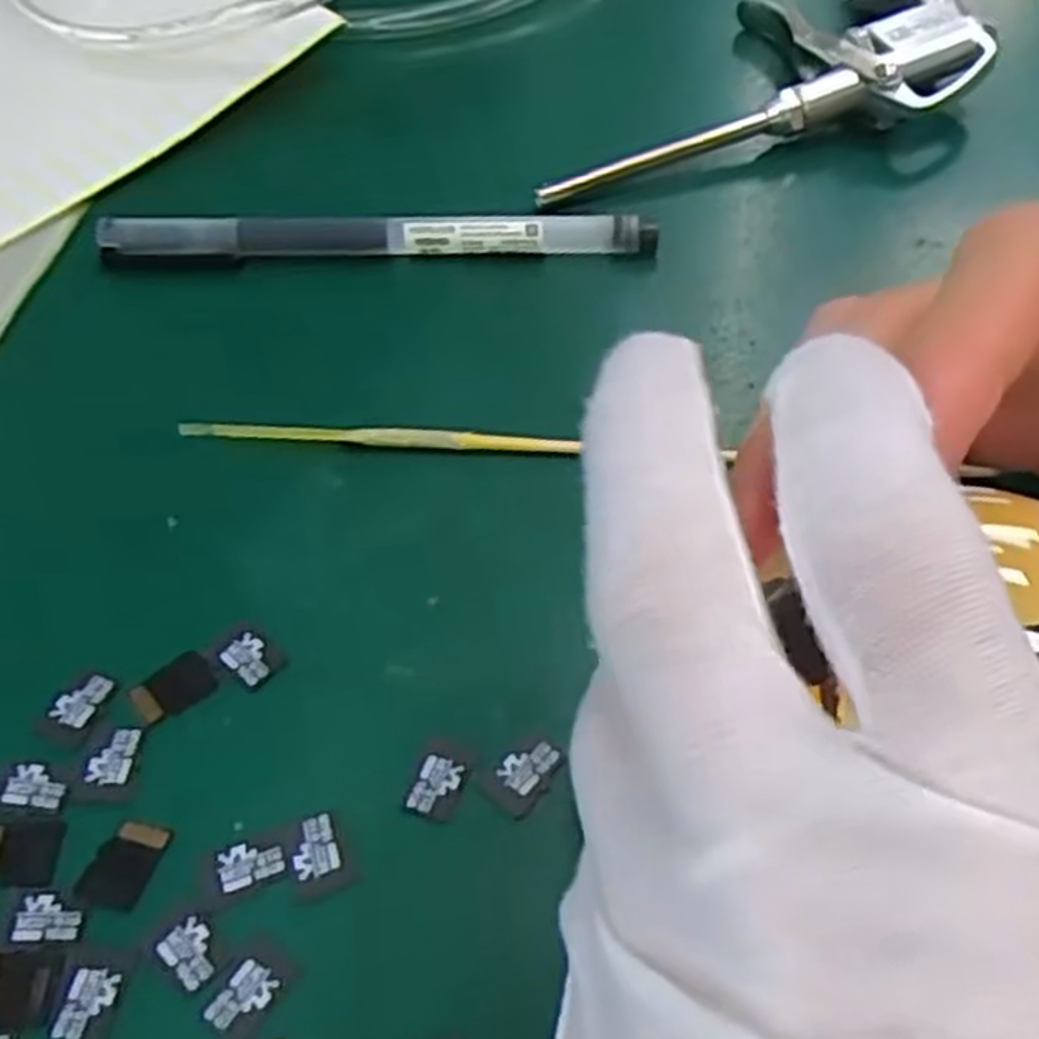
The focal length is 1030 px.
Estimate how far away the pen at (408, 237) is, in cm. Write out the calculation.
Opposite edges: (96, 237), (656, 237)
True size parallel to the image plane ≈ 14.9 cm
Size in pixels = 656 - 96 = 560 px
Distance from the camera = focal length * true size / size in pixels = 1030 * 14.9 / 560 = 27.4 cm
